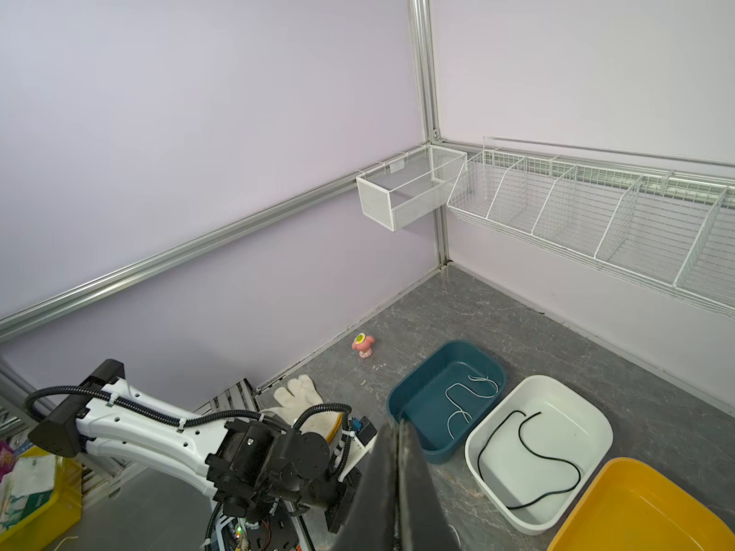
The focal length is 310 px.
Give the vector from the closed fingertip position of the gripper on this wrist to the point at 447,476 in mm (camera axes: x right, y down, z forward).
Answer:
(144, 303, 480)

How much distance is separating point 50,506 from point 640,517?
1.029 m

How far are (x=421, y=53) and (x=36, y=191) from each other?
2.671 feet

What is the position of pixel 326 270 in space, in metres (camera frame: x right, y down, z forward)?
(-0.109, -0.015, 0.877)

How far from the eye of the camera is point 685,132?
0.433 meters

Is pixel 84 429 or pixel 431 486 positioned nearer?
pixel 431 486

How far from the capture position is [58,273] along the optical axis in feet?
1.952

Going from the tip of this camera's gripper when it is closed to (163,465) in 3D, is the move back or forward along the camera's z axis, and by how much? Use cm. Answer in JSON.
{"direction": "forward", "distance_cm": 38.1}

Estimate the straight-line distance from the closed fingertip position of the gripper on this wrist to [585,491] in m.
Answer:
0.543

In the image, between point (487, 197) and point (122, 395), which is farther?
point (487, 197)

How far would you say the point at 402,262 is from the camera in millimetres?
1030

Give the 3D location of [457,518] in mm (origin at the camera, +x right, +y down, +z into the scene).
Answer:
(156, 385, 525)

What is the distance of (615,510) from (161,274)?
35.73 inches

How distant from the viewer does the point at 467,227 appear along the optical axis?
95.9 cm

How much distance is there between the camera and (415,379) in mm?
696

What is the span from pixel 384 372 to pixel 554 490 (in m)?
0.407

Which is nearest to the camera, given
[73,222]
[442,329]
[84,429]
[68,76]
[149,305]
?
[84,429]

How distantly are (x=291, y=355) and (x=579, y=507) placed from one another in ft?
2.385

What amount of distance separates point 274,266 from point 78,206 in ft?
1.165

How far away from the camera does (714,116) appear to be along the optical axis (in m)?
0.399

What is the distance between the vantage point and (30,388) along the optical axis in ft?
2.068

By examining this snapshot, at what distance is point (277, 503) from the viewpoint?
1.977 ft

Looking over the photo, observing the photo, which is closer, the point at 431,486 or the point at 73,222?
the point at 431,486

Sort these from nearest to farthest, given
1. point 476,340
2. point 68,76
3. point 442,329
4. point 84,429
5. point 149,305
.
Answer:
point 84,429 < point 68,76 < point 149,305 < point 476,340 < point 442,329

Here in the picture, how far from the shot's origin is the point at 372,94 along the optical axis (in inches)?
29.92

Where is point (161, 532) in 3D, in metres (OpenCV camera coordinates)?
(-0.384, 0.454, 0.638)

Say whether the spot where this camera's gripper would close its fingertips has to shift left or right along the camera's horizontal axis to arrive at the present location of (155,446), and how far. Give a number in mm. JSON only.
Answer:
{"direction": "left", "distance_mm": 292}
